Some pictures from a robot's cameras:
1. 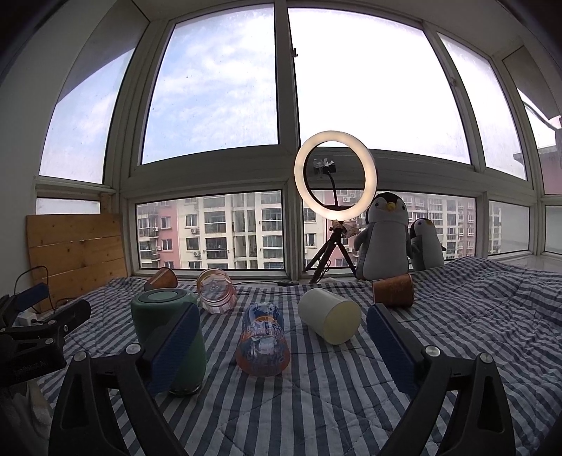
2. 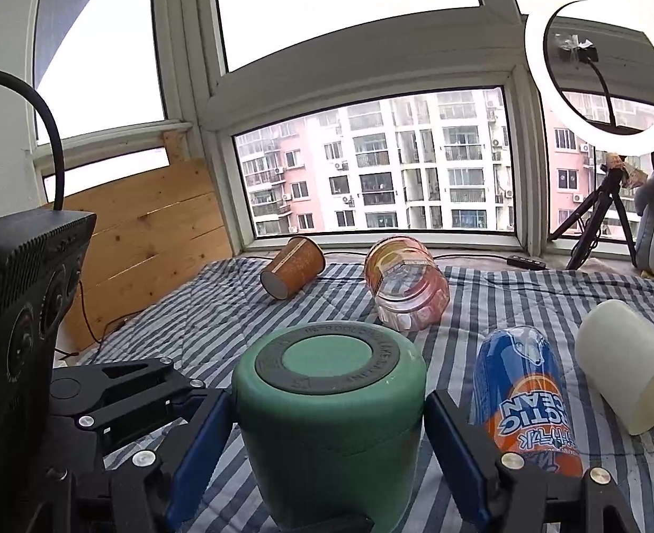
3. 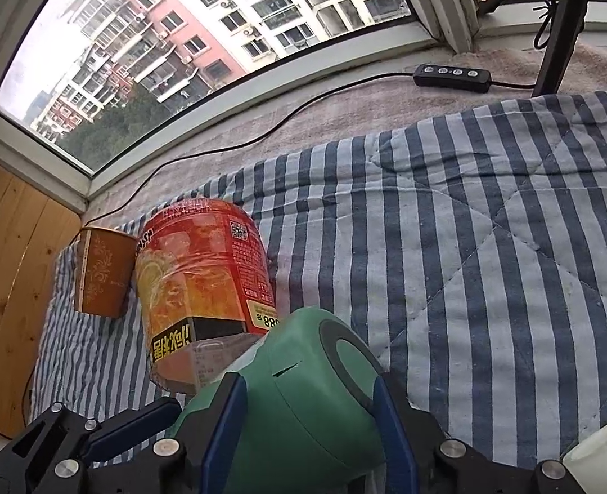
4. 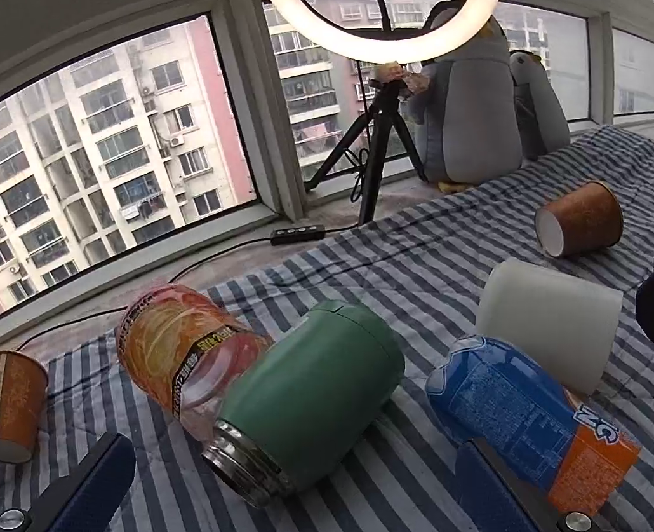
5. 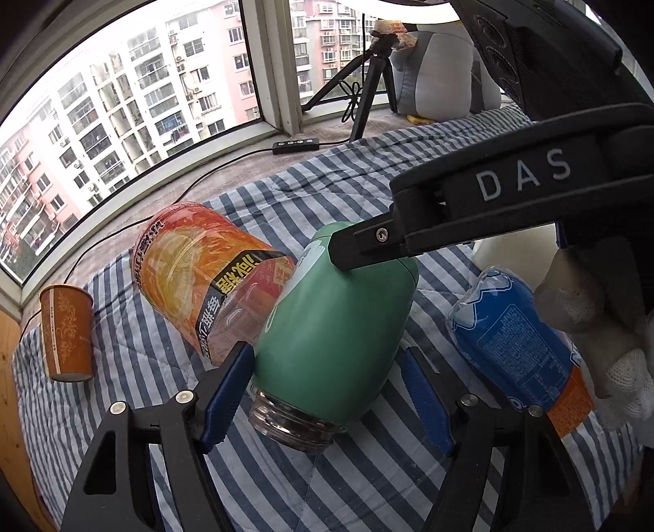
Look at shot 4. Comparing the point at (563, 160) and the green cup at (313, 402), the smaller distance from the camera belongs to the green cup at (313, 402).
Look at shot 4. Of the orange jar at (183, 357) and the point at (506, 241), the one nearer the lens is the orange jar at (183, 357).
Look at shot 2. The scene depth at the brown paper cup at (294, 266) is 18.7 inches.
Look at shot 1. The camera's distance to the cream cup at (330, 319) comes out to 11.7 inches.
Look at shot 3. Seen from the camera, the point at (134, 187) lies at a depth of 19.6 inches.
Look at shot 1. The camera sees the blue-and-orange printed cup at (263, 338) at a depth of 9.3 inches.
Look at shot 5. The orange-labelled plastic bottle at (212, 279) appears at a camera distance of 4.4 inches.
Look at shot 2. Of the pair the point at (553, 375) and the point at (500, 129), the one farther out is the point at (500, 129).
